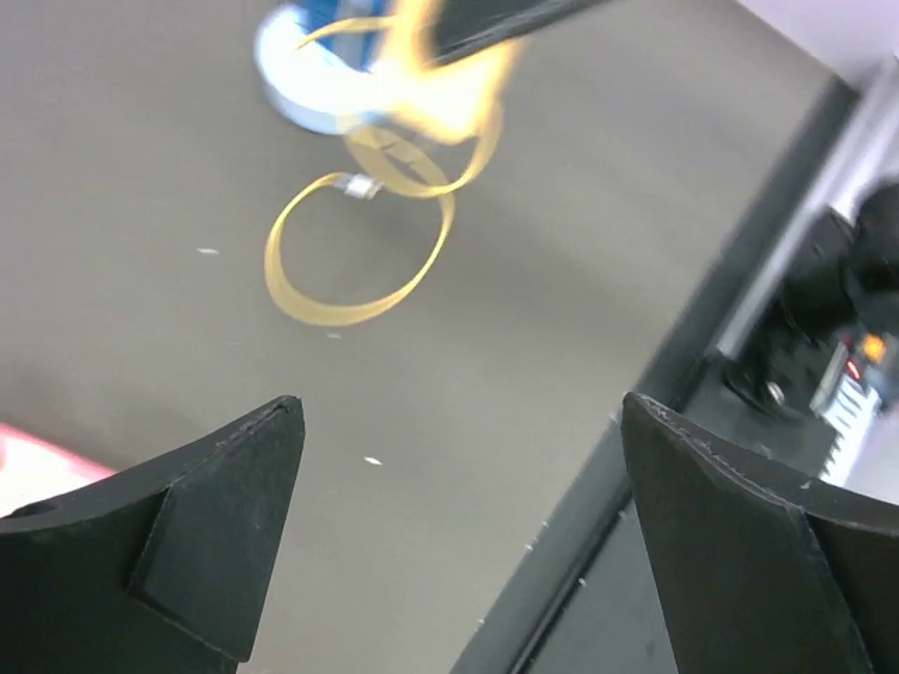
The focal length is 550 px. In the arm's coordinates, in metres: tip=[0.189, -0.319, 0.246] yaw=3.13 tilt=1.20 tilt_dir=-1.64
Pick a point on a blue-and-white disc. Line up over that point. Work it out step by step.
Blue-and-white disc: pixel (302, 84)
Spot straight below the gripper: (407, 475)
Error right in the image ≈ -0.089 m
Error up in the image ≈ 0.273 m
Image right, in the arm's axes = (cos(yaw), sin(yaw)) = (cos(3.13), sin(3.13)) = (-1.000, 0.012)
Image up, in the arm's axes = (-sin(yaw), cos(yaw)) = (-0.012, -1.000)
Move = error right × image right + error up × image up = -0.089 × (-1.000, 0.012) + 0.273 × (-0.012, -1.000) = (0.086, -0.274) m
Target = tip + move = (0.189, -0.319) + (0.086, -0.274) = (0.275, -0.593) m
Distance to move = √(0.086² + (-0.274)²) = 0.287 m
Already lined up (within 0.02 m)? 0.287 ≥ 0.02, so no
